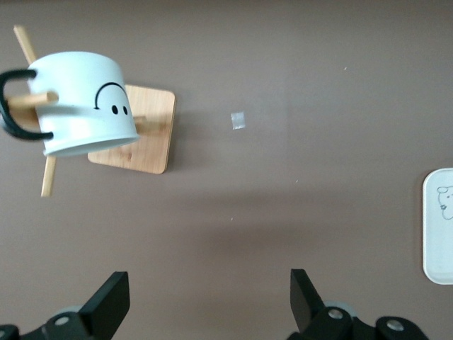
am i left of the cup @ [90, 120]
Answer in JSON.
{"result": false}
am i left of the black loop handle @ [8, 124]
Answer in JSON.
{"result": false}
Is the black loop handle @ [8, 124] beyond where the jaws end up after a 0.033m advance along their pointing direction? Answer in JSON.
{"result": true}
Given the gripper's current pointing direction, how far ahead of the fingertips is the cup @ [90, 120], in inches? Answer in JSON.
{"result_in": 3.5}
